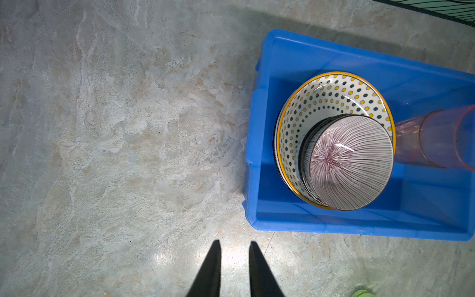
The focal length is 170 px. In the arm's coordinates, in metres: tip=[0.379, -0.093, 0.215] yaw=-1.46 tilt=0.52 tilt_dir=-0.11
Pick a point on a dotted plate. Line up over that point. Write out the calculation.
Dotted plate: at (335, 93)
Going straight down, the gripper lands at: (218, 188)
Error right in the picture: about 0.198 m
Error up in the picture: about 0.152 m
Picture right, in the arm's axes = (cos(yaw), sin(yaw)) = (cos(-1.46), sin(-1.46)) = (0.111, -0.994)
Picture up, in the arm's axes = (-sin(yaw), cos(yaw)) = (0.994, 0.111)
Move = error right * picture right + error up * picture up = 0.198 * (0.111, -0.994) + 0.152 * (0.994, 0.111) = (0.173, -0.180) m
New position = tip + move = (0.379, -0.093) + (0.173, -0.180) = (0.552, -0.273) m
Distance to move = sqrt(0.173^2 + (-0.180)^2) = 0.250 m
Lined up to begin with (within 0.02 m)? 0.250 >= 0.02, so no
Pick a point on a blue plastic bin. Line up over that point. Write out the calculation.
Blue plastic bin: at (424, 205)
Going straight down, the gripper lands at: (218, 188)
Error right in the picture: about 0.380 m
Error up in the picture: about -0.034 m
Picture right, in the arm's axes = (cos(yaw), sin(yaw)) = (cos(-1.46), sin(-1.46)) = (0.111, -0.994)
Picture up, in the arm's axes = (-sin(yaw), cos(yaw)) = (0.994, 0.111)
Move = error right * picture right + error up * picture up = 0.380 * (0.111, -0.994) + (-0.034) * (0.994, 0.111) = (0.008, -0.381) m
New position = tip + move = (0.379, -0.093) + (0.008, -0.381) = (0.387, -0.474) m
Distance to move = sqrt(0.008^2 + (-0.381)^2) = 0.381 m
Lined up to begin with (within 0.02 m)? 0.381 >= 0.02, so no
